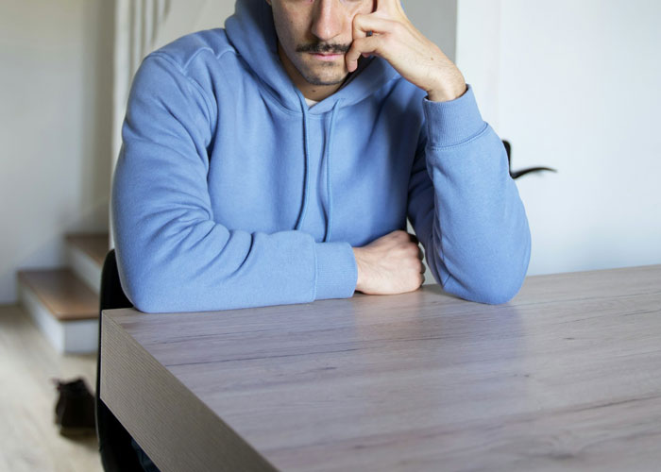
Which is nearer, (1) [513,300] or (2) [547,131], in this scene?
(1) [513,300]

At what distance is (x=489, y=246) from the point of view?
3.83ft

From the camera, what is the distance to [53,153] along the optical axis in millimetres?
4047

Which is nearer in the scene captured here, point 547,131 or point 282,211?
point 282,211

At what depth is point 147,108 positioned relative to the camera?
1.15 metres

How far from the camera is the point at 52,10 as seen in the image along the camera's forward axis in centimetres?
395

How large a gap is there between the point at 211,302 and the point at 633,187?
1547 millimetres

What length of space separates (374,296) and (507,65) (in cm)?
99

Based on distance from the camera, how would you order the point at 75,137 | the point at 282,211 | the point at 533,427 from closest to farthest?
the point at 533,427 < the point at 282,211 < the point at 75,137

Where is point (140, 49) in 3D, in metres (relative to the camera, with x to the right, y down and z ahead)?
(-0.76, -0.74, 2.98)

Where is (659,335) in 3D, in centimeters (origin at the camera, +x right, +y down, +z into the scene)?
(41, 12, 94)

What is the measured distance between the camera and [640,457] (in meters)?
0.56

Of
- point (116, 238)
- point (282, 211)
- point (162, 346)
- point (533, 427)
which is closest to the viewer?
point (533, 427)

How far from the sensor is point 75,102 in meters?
4.07

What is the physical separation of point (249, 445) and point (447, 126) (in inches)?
28.2

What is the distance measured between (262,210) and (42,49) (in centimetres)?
316

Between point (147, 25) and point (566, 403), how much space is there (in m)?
2.61

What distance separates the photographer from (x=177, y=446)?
70 centimetres

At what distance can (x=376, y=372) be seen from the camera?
0.74m

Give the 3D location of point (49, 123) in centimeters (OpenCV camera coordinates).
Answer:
(-151, -61, 402)

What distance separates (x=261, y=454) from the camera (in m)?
0.53

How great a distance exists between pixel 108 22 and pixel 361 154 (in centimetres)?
322

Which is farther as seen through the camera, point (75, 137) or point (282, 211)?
point (75, 137)
